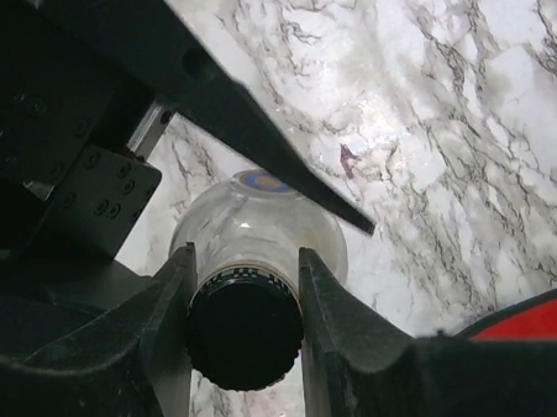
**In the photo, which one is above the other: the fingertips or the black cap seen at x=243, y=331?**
the fingertips

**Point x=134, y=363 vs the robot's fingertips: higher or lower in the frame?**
lower

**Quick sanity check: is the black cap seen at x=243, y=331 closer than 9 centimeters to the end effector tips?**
yes

